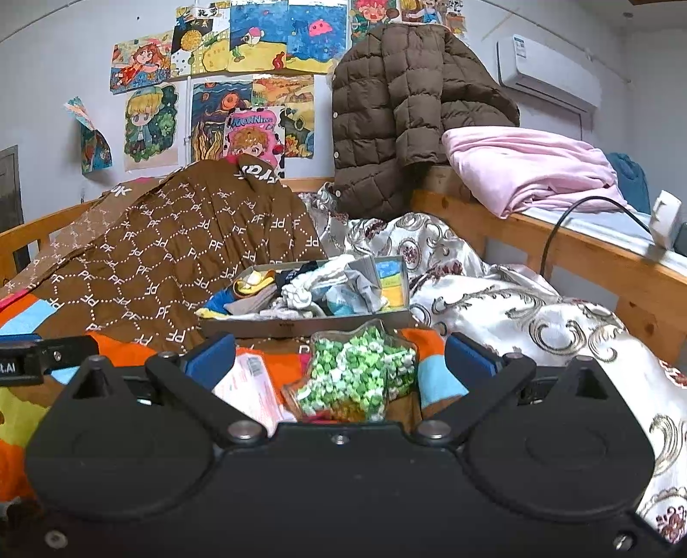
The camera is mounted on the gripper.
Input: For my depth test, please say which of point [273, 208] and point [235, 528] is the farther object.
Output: Point [273, 208].
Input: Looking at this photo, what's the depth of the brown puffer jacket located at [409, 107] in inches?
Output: Approx. 41.8 in.
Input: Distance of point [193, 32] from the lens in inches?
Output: Approx. 44.0 in.
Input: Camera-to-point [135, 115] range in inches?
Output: Approx. 47.3 in.
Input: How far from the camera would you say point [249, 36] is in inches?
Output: Approx. 47.8 in.
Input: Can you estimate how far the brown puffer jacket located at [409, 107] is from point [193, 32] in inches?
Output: Approx. 46.1 in.
